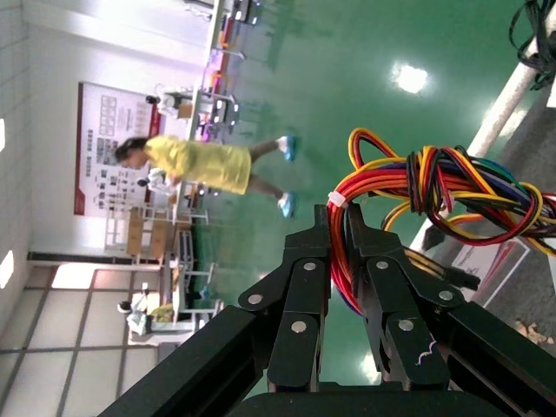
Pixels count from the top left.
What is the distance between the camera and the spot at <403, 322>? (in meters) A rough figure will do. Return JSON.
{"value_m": 0.09}
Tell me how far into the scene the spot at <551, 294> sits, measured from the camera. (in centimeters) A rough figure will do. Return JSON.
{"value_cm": 49}
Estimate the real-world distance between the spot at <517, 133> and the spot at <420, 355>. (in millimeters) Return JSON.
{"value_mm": 614}
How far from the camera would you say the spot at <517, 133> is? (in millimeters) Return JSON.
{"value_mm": 565}
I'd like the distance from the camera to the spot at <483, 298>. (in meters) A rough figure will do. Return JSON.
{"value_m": 0.60}
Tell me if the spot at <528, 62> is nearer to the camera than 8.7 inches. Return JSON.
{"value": false}
